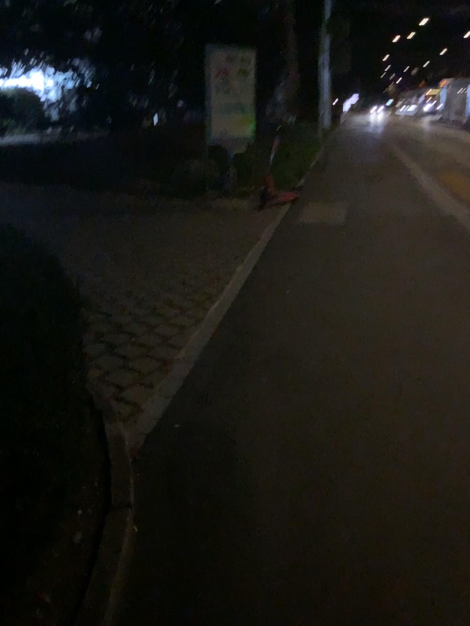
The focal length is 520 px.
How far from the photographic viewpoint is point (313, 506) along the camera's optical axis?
2.00 m

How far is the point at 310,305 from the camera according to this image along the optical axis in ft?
13.3

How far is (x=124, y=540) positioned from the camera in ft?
5.62

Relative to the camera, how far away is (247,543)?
1.83m

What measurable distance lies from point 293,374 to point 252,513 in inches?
45.2

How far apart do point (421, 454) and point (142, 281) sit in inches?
117

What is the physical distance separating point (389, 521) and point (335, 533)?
0.72 ft

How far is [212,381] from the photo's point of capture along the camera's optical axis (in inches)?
116

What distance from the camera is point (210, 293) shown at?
437 centimetres

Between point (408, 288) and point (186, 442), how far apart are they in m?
2.75

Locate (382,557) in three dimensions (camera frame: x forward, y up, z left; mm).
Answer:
(1769, -852, -501)

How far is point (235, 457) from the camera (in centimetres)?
228

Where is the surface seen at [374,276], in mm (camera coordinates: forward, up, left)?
(4738, 271, -1275)

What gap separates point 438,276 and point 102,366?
3.15 metres

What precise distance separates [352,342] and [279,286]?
4.09ft

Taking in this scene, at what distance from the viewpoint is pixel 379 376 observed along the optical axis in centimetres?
297

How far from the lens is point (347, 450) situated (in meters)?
2.33

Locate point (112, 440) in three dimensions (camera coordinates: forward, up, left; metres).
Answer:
(2.29, -0.59, 0.53)
